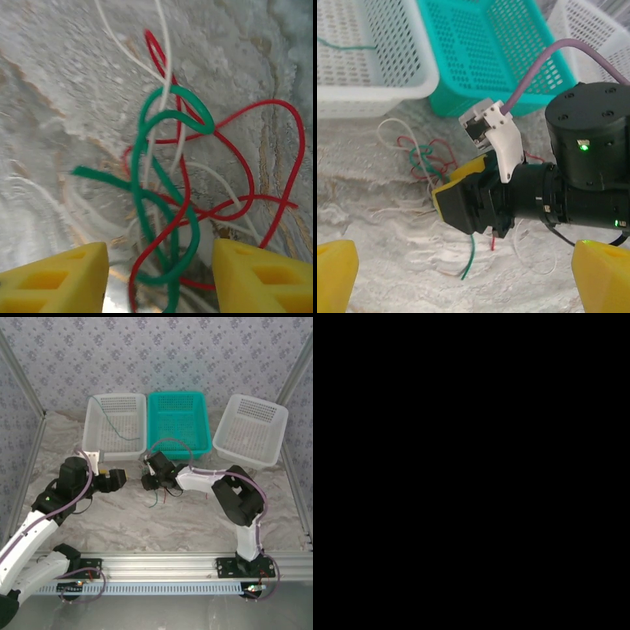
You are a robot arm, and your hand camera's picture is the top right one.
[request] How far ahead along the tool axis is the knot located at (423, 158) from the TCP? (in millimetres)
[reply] 257
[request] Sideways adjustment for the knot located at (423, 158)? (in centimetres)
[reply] left: 5.6
